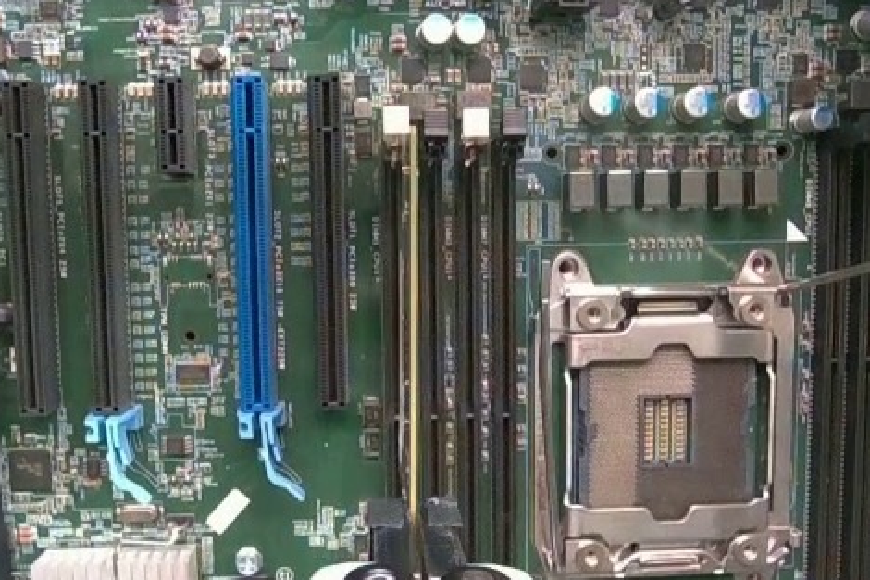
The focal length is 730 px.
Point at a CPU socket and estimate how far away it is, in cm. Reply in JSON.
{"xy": [665, 382], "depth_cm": 20.8}
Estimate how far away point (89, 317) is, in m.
0.20
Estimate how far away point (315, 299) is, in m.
0.20
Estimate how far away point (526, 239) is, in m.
0.21
